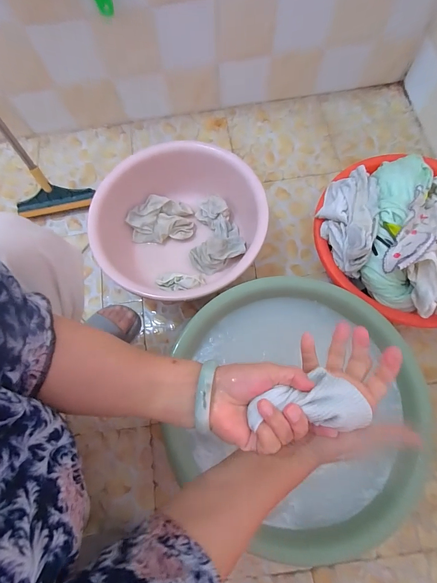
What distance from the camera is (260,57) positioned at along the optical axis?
2.650ft

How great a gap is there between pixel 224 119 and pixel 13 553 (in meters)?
1.051

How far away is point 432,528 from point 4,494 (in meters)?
0.748

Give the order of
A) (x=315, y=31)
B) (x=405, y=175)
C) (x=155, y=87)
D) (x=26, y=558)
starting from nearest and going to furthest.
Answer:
(x=26, y=558), (x=405, y=175), (x=315, y=31), (x=155, y=87)

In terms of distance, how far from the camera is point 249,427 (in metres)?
0.295

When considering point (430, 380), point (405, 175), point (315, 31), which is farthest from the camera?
point (315, 31)

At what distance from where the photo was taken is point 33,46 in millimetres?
708

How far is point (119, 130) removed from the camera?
933mm

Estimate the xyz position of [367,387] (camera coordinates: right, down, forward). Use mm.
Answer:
(168, 108, 335)

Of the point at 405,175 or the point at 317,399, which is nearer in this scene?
the point at 317,399

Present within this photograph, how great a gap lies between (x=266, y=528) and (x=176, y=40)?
41.58 inches

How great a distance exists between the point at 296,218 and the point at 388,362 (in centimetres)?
56.8

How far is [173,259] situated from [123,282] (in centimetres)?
20.0

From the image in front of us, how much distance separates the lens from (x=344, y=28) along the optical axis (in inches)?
29.02

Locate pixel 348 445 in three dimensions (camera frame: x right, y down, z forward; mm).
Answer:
(138, 164, 317)

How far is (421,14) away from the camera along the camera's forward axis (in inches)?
28.38

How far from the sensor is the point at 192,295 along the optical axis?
23.78 inches

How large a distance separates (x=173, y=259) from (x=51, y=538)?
2.090 ft

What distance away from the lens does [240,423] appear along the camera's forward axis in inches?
11.70

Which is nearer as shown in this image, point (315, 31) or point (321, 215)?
point (321, 215)

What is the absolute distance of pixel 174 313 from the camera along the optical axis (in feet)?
2.464

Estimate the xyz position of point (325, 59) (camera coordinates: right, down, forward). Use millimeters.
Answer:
(294, -639, 820)

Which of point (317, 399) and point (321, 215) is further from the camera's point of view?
point (321, 215)
